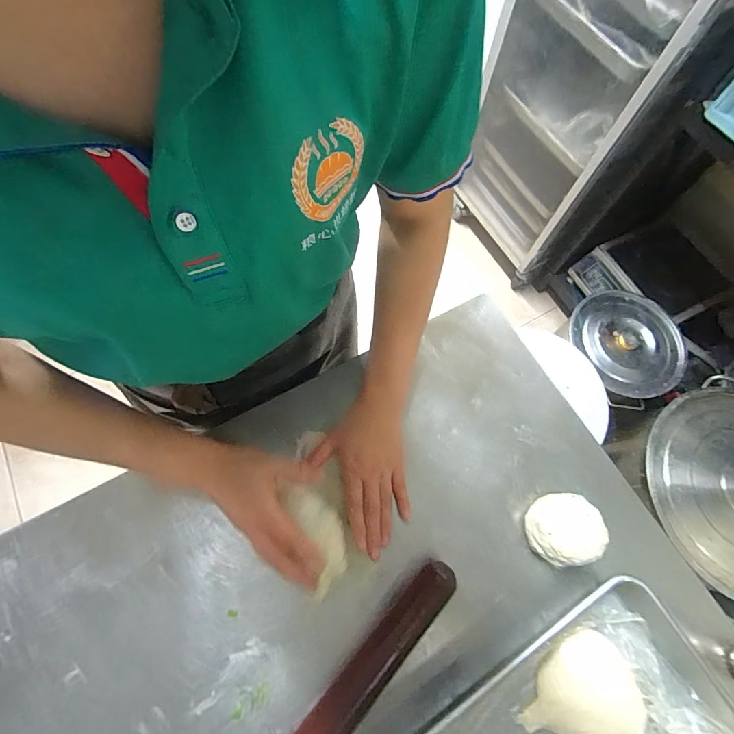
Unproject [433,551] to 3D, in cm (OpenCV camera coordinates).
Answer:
(7.8, 21.1, 45.4)

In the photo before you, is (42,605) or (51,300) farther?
(42,605)

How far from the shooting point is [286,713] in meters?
0.400

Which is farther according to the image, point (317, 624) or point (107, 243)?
point (317, 624)

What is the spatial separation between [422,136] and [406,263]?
0.143 m

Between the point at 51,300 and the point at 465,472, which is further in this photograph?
the point at 465,472

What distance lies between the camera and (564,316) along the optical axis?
146.2 centimetres

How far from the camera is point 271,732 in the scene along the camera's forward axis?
39.4 centimetres

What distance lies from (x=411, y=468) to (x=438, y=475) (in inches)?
1.36

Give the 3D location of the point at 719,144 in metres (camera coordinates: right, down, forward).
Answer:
(0.779, -0.491, 0.813)

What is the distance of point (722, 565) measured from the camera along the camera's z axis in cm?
81.5

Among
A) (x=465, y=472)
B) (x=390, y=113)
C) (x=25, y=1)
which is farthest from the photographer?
(x=465, y=472)

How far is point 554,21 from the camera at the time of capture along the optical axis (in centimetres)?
91.3

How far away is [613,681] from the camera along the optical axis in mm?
393

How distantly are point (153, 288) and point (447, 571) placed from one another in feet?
1.272

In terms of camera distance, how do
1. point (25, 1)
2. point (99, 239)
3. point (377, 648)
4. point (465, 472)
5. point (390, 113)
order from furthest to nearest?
point (465, 472) → point (377, 648) → point (390, 113) → point (99, 239) → point (25, 1)

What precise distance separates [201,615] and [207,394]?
0.768 ft

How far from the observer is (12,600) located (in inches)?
17.04

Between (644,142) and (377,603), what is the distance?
4.009ft

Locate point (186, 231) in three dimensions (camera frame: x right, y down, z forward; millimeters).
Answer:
(-91, -70, 201)

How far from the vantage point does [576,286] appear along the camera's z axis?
138.0cm

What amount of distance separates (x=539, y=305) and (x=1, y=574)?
1.636m

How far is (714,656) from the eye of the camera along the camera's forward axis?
0.433 meters
